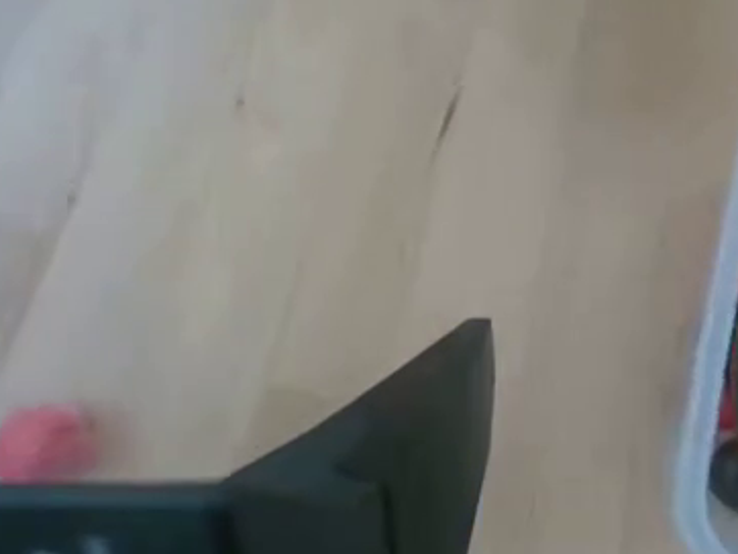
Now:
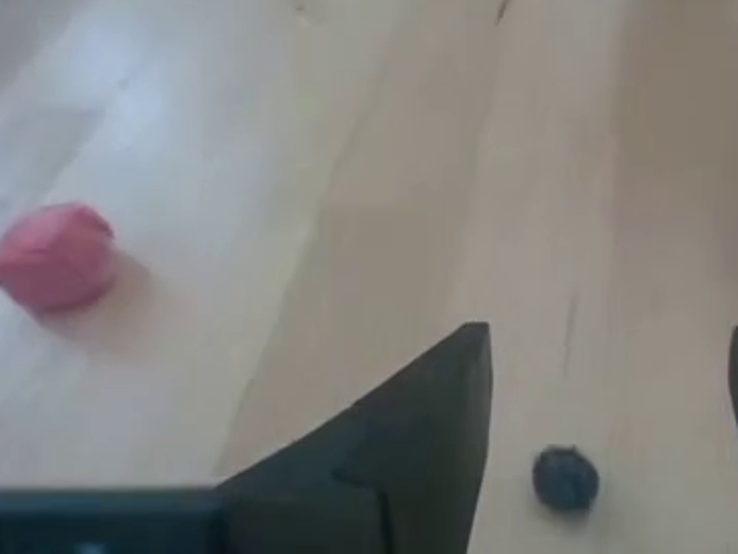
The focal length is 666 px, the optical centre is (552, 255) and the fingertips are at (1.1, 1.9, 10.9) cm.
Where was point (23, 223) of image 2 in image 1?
[9, 426]
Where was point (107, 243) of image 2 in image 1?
[84, 438]
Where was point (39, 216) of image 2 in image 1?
[23, 423]
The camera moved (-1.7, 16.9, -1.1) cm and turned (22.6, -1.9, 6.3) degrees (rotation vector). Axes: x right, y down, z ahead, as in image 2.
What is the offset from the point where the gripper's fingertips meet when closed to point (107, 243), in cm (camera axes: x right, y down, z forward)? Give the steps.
Same point in image 1: (84, 438)
Lens distortion: small
Without the rotation = (84, 438) rotated by (-22.6, 1.9, -6.3) degrees = (54, 831)
Parallax in y = 831 - 243 = 588 px
Pixels from centre = 831 - 255 = 576 px
Depth = (focal length * move down - pixels from centre * move ahead) / parallax = (666 * 16.9 - 576 * (-1.1)) / 588 = (11255.4 - (-633.6)) / 588 = 11889 / 588 = 20.2 cm
Right of the camera ≈ -13.7 cm
Down from the camera ≈ -0.4 cm
Offset = (right, down, depth) - fingertips = (-13.7, -0.4, 20.2) - (1.1, 1.9, 10.9) = (-14.8, -2.3, 9.3) cm
Between the fingers? no
